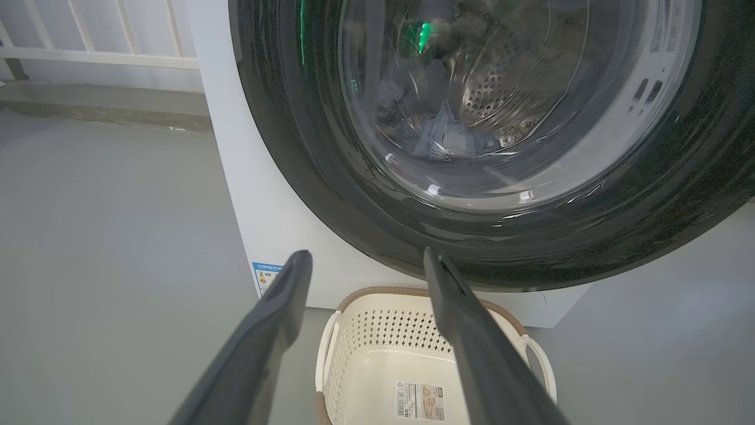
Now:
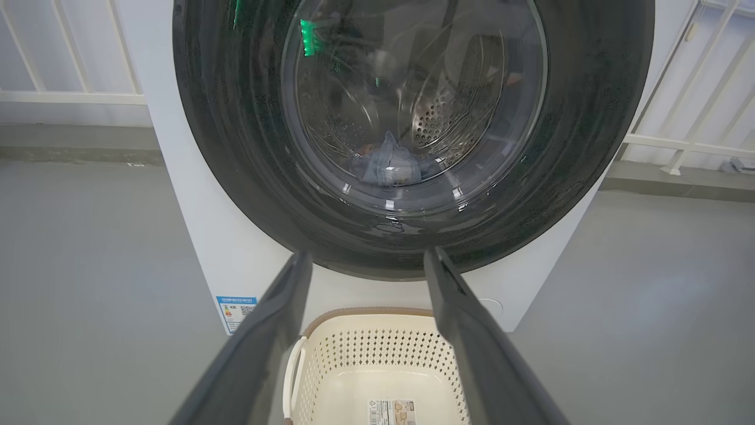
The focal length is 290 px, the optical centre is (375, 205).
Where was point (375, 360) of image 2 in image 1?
[405, 342]
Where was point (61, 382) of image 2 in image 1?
[102, 333]
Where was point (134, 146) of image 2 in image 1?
[177, 110]
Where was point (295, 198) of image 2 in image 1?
[342, 169]
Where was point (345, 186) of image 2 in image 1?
[392, 163]
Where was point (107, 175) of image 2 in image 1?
[150, 137]
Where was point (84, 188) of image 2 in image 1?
[129, 148]
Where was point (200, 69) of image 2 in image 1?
[254, 20]
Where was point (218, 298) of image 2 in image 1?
[254, 264]
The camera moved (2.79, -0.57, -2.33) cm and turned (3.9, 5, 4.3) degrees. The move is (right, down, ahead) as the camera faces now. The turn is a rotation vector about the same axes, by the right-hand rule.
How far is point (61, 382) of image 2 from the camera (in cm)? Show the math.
Match in image 1: (102, 333)
Lens distortion: too large to triangulate
Estimated depth ≈ 44.3 cm
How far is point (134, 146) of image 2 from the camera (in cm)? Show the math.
Match in image 1: (177, 110)
Lens distortion: small
With the camera's turn undone = (177, 110) rotated by (-3.9, -5, -4.3) degrees = (135, 142)
Disparity in y = 142 − 146 = -4 px, too small to triangulate
Estimated depth ≈ 89.2 cm
